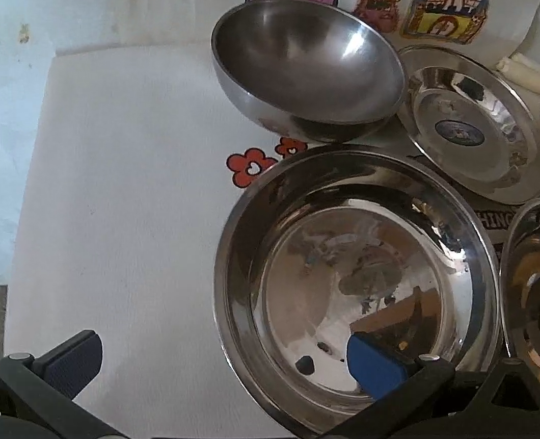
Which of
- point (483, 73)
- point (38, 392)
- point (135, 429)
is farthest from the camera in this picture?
point (483, 73)

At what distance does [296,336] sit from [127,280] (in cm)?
9.7

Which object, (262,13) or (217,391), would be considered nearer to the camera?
(217,391)

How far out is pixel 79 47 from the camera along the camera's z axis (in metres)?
0.264

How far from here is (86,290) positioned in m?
0.189

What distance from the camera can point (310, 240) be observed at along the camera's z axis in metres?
0.208

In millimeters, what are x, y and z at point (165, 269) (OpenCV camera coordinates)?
(-58, 28, 201)

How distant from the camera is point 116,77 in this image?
258mm

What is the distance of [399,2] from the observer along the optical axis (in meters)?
0.266

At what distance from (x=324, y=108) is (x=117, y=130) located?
13.8 centimetres

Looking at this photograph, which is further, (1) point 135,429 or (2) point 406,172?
(2) point 406,172

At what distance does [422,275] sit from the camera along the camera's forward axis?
21.1 centimetres

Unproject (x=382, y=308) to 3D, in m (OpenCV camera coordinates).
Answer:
(0.064, 0.049, 0.202)

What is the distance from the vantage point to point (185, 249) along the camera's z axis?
0.683ft

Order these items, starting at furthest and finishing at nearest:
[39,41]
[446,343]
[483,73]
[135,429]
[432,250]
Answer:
[483,73] > [39,41] > [432,250] > [446,343] > [135,429]

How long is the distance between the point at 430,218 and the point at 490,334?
78mm

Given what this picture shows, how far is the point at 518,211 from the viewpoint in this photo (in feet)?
0.706

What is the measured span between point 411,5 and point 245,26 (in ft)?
0.507

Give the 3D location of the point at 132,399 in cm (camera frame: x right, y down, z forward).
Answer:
(-6.9, 9.2, 16.7)

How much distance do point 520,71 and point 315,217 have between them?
30.5 cm

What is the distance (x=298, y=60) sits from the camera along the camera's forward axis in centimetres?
24.3

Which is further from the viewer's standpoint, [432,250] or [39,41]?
[39,41]

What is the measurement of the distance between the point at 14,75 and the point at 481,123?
1.379 feet
